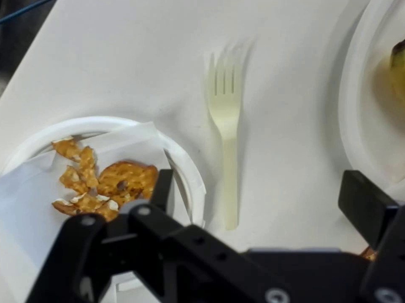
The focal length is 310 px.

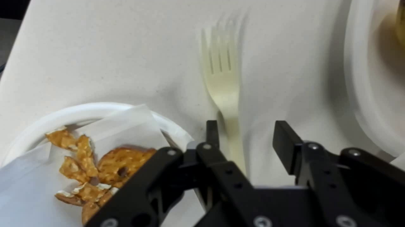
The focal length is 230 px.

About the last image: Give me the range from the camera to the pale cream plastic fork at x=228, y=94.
164 mm
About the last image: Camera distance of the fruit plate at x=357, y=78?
155 mm
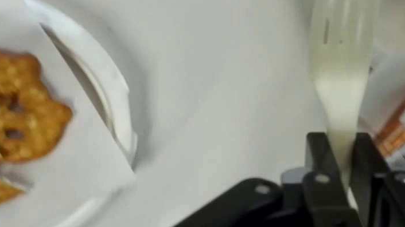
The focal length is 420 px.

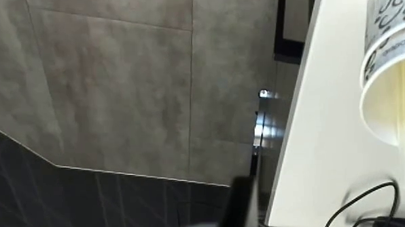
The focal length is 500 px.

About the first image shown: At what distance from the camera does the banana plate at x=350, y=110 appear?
224 mm
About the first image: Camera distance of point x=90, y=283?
84 mm
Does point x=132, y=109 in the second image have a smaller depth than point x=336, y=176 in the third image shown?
no
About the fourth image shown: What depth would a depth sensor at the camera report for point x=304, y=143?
536 mm
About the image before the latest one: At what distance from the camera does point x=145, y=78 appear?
235 mm
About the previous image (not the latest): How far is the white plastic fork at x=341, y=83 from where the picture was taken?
158 mm
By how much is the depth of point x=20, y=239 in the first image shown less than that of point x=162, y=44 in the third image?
35 mm
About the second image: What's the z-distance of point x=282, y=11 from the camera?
158 mm
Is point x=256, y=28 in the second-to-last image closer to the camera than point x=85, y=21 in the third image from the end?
no
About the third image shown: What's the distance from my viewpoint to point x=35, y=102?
205 mm
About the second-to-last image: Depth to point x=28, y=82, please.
200 mm
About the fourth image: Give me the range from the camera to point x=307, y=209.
624 mm
